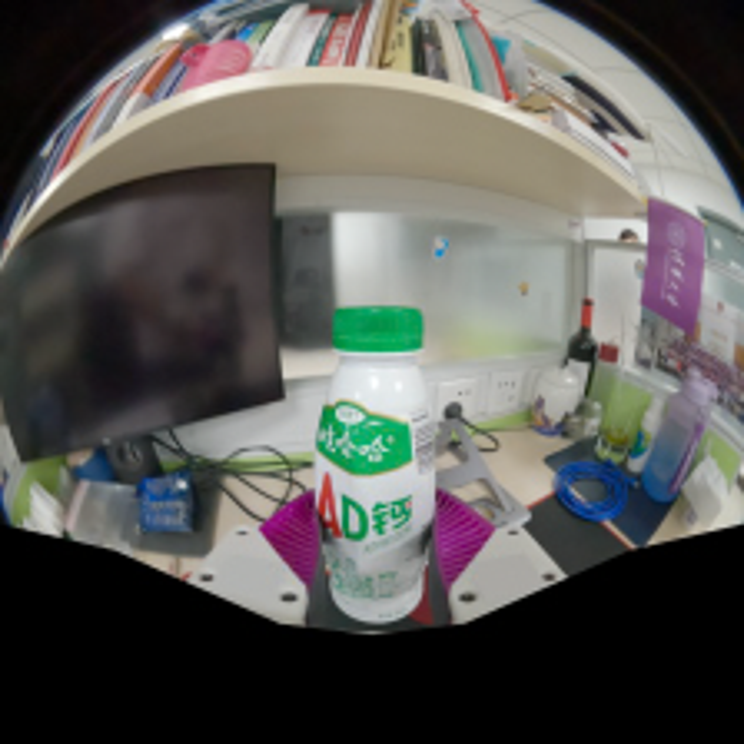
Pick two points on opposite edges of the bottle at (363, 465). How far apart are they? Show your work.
Real size ≈ 4.3 cm
Edge pixels: (317, 465), (433, 465)
Size in pixels = 433 - 317 = 116 px
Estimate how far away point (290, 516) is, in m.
0.101
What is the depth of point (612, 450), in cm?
45.3
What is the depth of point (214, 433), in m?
0.478
